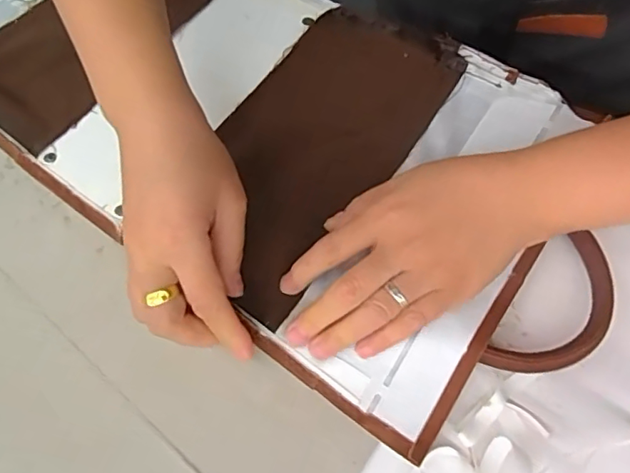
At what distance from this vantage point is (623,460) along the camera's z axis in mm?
269

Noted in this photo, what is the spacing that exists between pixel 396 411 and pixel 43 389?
0.196 metres

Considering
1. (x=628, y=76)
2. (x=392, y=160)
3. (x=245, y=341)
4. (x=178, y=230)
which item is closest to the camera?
(x=178, y=230)

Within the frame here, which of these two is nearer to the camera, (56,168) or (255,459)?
(255,459)

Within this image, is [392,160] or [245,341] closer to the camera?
[245,341]

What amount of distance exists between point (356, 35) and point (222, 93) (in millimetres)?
109

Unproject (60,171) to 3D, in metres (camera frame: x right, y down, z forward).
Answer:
(-0.173, -0.045, 0.359)

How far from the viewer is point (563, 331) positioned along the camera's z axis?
28.9cm

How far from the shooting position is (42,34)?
0.408 metres

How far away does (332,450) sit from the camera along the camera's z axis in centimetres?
28.1

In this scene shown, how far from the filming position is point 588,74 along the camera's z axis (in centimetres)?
40.5

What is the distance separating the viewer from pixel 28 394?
30.8 cm

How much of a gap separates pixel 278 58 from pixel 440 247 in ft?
0.662

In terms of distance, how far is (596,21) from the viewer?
0.374m

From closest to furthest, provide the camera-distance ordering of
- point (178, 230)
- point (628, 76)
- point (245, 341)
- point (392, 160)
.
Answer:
point (178, 230)
point (245, 341)
point (392, 160)
point (628, 76)

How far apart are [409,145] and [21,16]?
0.335m

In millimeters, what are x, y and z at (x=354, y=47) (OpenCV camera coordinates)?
(29, -139, 381)

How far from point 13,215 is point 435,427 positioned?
0.291 metres

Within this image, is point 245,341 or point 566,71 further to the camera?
point 566,71

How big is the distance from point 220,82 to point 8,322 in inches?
8.12

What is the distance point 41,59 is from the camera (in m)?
0.397

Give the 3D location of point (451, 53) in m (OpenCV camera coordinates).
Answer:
(0.093, -0.125, 0.354)

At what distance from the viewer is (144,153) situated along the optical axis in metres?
0.259
